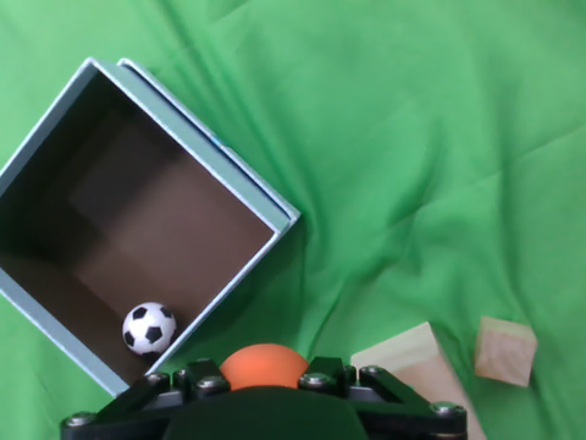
**Question:** How much distance lies between the spot at [148, 23] and the spot at [310, 48], point to point? Use inches. Number only.
**Answer:** 4.4

**Question:** Tell me the distance from the camera to the spot at [546, 104]. Use inches. Number only.
**Answer:** 13.8

**Question:** Range to the spot at [90, 303]? Use inches. Number only.
**Answer:** 15.2

**Question:** I'd like to know the distance between the spot at [374, 147] and the spot at [90, 303]. Use inches. Number only.
**Answer:** 8.8

